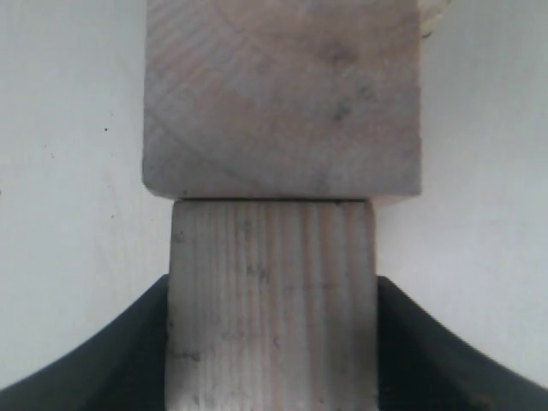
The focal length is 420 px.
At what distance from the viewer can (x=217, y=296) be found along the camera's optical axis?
0.088m

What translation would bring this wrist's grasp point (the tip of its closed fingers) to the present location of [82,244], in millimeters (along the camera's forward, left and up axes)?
(31, 67, 12)

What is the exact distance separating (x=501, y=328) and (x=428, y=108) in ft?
0.247

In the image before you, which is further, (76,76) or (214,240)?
(76,76)

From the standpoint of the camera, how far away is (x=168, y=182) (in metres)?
0.078

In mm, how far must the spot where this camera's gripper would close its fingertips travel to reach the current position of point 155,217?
55

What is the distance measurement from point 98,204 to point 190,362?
0.085 m

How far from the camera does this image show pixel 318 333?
8.6cm

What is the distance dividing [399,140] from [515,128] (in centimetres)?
8.8

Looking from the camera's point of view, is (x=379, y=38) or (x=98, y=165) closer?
(x=379, y=38)

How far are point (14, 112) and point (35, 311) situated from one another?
0.239ft

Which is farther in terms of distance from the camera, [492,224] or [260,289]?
[492,224]

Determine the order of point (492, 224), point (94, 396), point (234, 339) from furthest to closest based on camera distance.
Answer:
point (492, 224)
point (234, 339)
point (94, 396)

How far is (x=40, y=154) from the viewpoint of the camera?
0.156 meters

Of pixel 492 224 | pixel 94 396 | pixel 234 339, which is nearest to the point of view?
pixel 94 396

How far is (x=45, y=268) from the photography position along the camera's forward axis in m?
0.151

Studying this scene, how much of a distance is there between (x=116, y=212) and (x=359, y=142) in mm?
103

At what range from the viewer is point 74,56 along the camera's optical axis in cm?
15.8

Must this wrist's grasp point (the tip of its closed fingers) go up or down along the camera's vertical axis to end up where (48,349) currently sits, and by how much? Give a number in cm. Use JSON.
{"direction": "down", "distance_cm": 2.4}

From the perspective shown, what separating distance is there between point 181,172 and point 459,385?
59mm

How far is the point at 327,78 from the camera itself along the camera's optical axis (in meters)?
0.079

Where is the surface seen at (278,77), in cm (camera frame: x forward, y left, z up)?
(7.9, -0.1, 2.1)

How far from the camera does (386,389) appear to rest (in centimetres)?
9.4

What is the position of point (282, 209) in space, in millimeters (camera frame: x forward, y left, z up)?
(88, -2, -4)

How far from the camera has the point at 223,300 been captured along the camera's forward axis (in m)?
0.088

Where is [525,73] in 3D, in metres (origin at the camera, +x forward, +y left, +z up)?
(0.144, -0.085, 0.039)

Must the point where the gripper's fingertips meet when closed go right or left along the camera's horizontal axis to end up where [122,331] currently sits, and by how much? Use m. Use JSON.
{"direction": "left", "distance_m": 0.030}
